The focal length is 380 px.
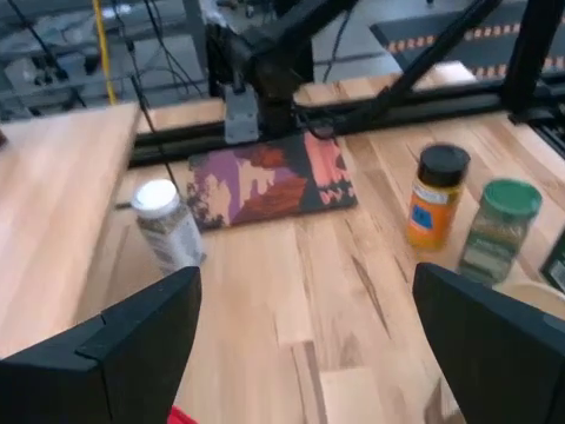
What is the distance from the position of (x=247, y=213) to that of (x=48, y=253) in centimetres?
24.3

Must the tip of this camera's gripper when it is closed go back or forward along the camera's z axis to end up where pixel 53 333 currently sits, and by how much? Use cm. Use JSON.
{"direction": "forward", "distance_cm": 11.2}

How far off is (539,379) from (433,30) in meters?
3.124

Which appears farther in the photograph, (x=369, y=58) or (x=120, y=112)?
(x=369, y=58)

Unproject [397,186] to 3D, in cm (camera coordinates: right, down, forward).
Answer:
(14.8, -3.3, 49.3)

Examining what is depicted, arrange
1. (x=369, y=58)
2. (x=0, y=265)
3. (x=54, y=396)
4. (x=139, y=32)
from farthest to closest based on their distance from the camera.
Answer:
(x=369, y=58), (x=139, y=32), (x=0, y=265), (x=54, y=396)

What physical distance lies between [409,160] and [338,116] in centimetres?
14.0

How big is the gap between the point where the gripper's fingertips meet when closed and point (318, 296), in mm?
289

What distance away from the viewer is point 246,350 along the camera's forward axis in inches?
13.98

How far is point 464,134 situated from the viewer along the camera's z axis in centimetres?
55.6

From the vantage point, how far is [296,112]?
0.592 m

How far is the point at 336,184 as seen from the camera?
0.493m

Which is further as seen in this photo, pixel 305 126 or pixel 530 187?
pixel 305 126

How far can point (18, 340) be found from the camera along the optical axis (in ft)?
0.721

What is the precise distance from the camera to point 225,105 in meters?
0.651

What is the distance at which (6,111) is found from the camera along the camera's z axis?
7.452 feet

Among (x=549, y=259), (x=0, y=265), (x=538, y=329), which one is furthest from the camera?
(x=549, y=259)

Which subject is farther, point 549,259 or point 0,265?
point 549,259

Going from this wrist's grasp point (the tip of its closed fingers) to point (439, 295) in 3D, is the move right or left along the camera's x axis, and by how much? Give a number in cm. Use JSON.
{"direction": "right", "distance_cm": 2.9}

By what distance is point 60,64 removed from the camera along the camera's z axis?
8.734 ft

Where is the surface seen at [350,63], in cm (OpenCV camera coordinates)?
(44.2, -97.2, 250.0)

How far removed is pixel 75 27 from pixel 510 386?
246.7cm

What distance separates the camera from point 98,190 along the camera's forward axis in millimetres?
315

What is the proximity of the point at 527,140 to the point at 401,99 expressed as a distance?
181 mm

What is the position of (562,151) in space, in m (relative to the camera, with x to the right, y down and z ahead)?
(0.374, -0.081, 0.509)

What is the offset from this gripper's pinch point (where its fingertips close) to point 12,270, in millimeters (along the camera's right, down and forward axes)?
(-197, 20, 152)

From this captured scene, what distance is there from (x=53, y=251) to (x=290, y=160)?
1.097 feet
